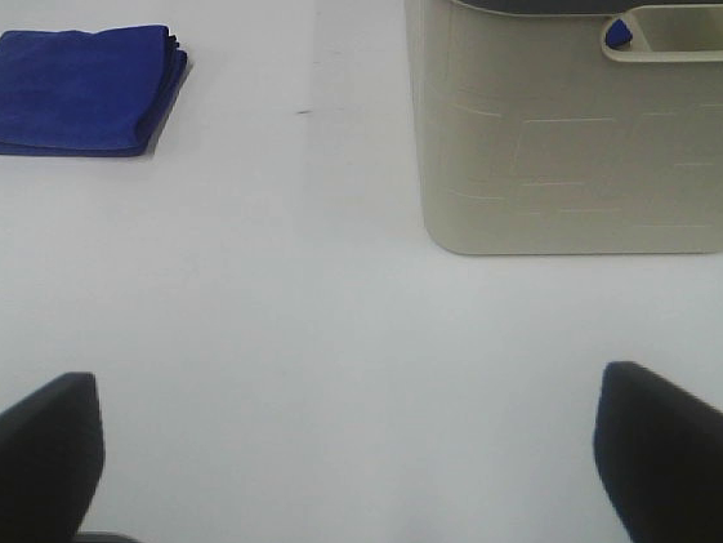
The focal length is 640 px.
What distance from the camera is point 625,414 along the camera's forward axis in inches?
4.42

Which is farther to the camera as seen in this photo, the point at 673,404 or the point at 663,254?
the point at 663,254

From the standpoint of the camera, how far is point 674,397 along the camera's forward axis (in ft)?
0.34

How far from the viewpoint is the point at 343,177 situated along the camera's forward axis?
503 millimetres

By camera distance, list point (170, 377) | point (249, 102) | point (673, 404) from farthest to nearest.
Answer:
point (249, 102), point (170, 377), point (673, 404)

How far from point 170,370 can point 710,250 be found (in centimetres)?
36.5

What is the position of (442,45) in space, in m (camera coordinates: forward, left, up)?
(0.319, -0.040, 0.112)

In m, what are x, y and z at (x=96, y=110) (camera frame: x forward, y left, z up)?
(0.514, 0.215, 0.130)

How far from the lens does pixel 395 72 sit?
22.95 inches

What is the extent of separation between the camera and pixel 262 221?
477 mm

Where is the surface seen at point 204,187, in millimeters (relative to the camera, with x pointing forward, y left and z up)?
(500, 123, 66)

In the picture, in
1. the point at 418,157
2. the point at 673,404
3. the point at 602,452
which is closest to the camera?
the point at 673,404

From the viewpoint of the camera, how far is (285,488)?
14.09 inches

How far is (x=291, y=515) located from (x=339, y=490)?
0.03 m

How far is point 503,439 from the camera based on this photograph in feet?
1.22

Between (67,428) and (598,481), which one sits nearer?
(67,428)

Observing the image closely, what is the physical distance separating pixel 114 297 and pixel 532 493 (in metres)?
0.29

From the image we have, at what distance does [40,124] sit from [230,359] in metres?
0.27

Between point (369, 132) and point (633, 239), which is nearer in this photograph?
point (633, 239)

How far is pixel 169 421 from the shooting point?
38.3cm

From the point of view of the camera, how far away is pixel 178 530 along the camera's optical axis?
0.35m

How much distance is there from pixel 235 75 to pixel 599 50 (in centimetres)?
37.2

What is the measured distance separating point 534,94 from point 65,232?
0.35 meters
